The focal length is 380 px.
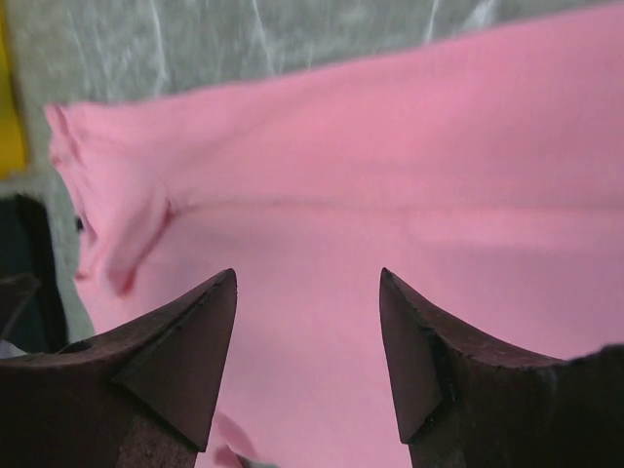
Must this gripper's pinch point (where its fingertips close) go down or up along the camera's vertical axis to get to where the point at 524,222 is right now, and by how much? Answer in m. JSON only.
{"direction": "up", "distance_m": 0.024}

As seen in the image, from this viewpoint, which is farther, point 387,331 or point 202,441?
point 387,331

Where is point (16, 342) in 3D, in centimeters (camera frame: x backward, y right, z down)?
(-56.2, -45.1, 16.4)

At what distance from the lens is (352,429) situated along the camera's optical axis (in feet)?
0.98

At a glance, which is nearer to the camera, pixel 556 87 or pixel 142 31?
pixel 556 87

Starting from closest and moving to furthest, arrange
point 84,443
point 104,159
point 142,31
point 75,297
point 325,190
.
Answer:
1. point 84,443
2. point 325,190
3. point 142,31
4. point 104,159
5. point 75,297

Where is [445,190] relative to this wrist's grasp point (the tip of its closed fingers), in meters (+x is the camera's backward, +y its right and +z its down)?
(-0.083, 0.081, -0.044)

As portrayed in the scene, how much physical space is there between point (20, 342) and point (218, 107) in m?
0.50

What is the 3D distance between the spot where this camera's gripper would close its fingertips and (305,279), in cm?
14.9

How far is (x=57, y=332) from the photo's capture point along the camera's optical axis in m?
0.52

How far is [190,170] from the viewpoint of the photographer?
0.34m

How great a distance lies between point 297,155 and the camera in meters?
0.28

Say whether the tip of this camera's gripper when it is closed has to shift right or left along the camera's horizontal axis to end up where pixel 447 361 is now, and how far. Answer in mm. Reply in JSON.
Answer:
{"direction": "right", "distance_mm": 28}

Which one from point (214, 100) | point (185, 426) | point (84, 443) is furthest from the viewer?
point (214, 100)

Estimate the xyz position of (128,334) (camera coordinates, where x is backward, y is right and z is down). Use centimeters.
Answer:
(-8.4, -4.2, 2.3)

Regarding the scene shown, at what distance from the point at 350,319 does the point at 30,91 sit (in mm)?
479

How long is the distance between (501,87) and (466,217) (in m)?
0.07

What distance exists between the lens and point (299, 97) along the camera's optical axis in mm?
272

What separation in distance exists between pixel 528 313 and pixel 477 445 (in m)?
0.18

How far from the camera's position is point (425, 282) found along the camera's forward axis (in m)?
0.25

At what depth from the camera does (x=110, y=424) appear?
0.06m

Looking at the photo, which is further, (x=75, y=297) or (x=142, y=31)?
(x=75, y=297)

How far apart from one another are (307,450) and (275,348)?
9.4cm

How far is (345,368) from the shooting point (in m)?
0.29

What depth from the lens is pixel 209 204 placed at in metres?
0.34

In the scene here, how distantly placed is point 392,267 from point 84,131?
374 millimetres

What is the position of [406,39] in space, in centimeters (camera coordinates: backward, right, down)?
(-22.8, 5.2, -11.6)
